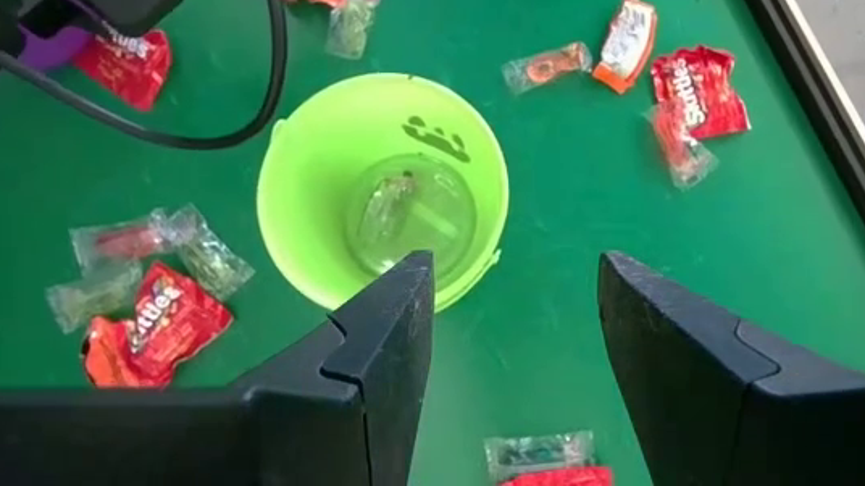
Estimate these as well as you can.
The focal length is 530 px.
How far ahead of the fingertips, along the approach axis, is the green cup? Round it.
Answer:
0.25 meters
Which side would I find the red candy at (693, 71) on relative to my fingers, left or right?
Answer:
Right
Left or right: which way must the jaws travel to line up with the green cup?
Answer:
Left
